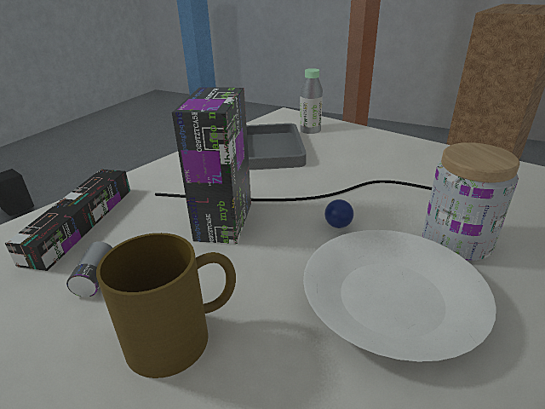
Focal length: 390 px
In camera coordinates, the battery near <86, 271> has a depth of 426 millimeters.
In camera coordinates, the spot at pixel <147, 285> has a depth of 386 millimeters.
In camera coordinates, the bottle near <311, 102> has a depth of 806 millimeters.
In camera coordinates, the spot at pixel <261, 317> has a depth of 405 millimeters.
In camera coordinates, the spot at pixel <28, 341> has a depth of 387 millimeters.
